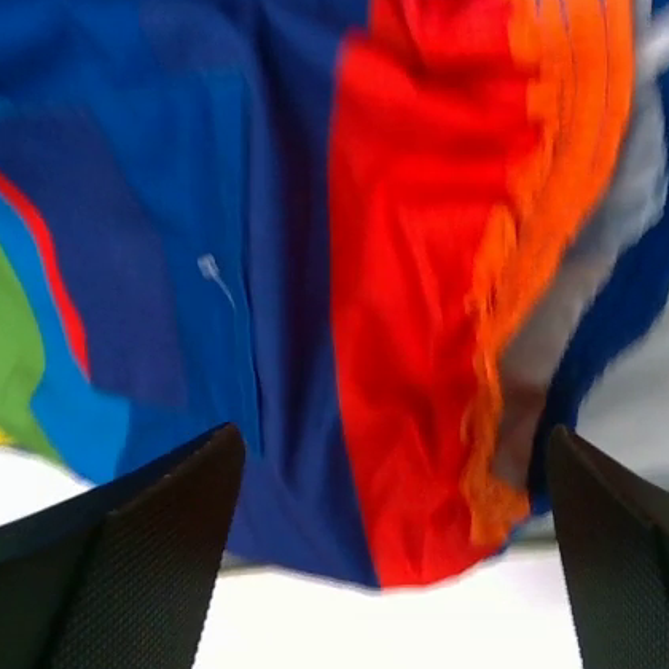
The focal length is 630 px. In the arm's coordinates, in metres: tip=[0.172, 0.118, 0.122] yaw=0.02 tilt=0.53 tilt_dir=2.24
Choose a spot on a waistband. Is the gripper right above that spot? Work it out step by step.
Waistband: pixel (539, 183)
Spot straight below the gripper: (470, 329)
Offset right in the image ≈ 0.016 m
Offset up in the image ≈ 0.046 m
Image right, in the arm's axes = (cos(yaw), sin(yaw)) = (cos(0.02), sin(0.02)) = (1.000, 0.020)
Image up, in the arm's axes = (-sin(yaw), cos(yaw)) = (-0.020, 1.000)
Move = offset right × image right + offset up × image up = 0.016 × (1.000, 0.020) + 0.046 × (-0.020, 1.000) = (0.015, 0.046) m
New position = tip + move = (0.172, 0.118) + (0.015, 0.046) = (0.187, 0.164) m
Length of the move = √(0.015² + 0.046²) = 0.048 m
Lined up (within 0.02 m)? 0.048 ≥ 0.02, so no
